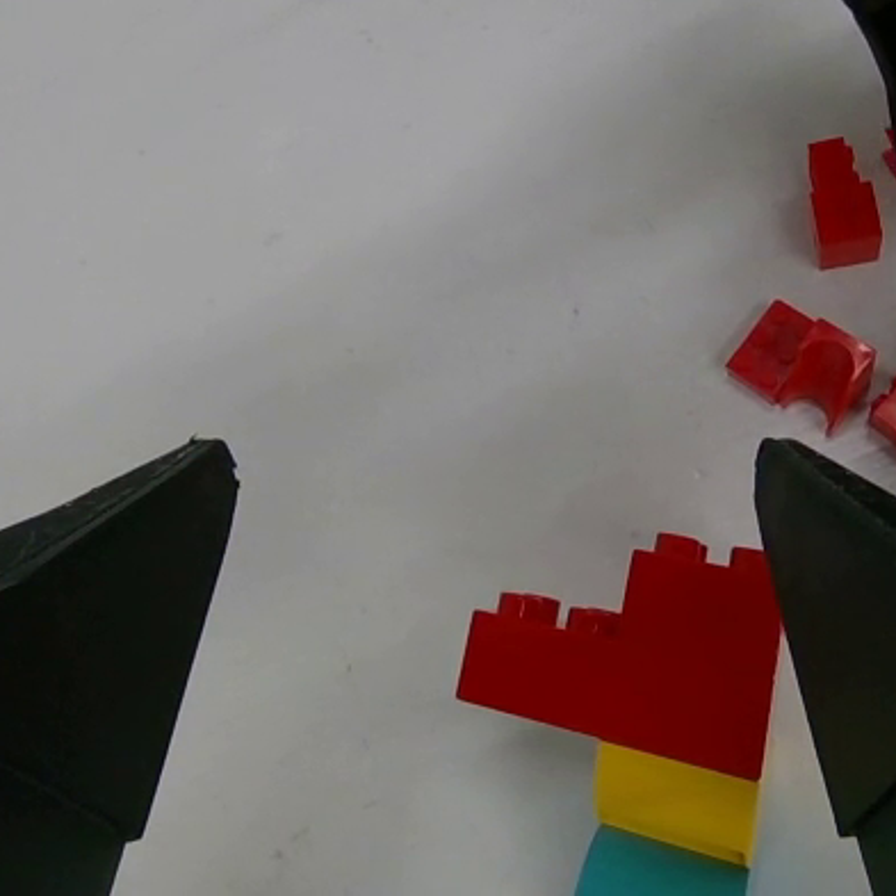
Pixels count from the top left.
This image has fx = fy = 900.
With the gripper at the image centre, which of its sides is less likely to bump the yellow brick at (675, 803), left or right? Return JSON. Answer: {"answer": "left"}
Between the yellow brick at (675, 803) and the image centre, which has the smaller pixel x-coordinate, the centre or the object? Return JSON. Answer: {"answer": "the centre"}
